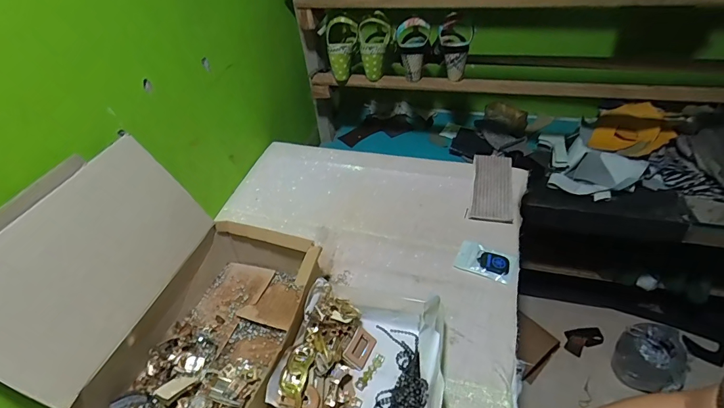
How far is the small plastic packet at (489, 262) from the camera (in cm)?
70.3
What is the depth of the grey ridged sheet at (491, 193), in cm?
81.5
